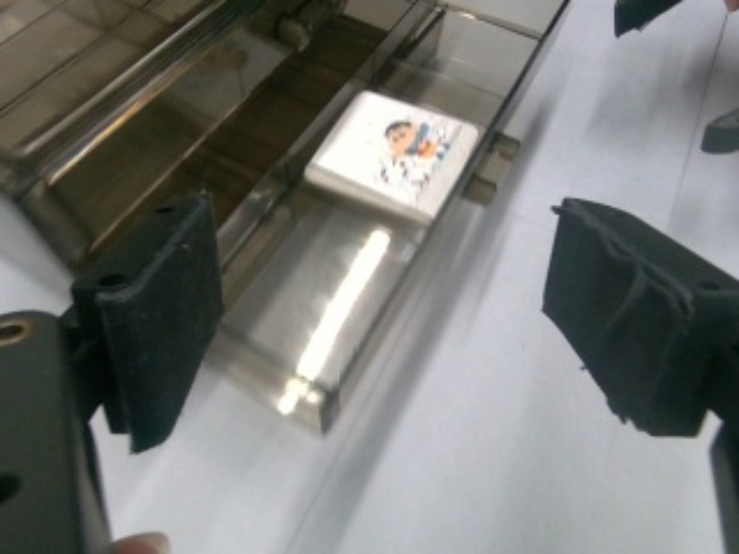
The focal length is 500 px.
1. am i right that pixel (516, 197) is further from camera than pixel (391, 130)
Yes
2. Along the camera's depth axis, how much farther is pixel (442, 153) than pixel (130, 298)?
The gap is 13.9 cm.
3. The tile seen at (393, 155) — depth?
The camera is 20.7 cm from the tile seen at (393, 155).
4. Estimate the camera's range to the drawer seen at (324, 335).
It's roughly 21.3 cm from the lens.
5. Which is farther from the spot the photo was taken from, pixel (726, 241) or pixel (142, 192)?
It's pixel (726, 241).
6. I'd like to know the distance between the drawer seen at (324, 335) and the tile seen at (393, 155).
About 8.1 cm, straight-line.
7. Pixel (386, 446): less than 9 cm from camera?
No
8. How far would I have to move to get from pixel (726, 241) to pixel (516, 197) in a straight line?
That's roughly 10.5 cm.
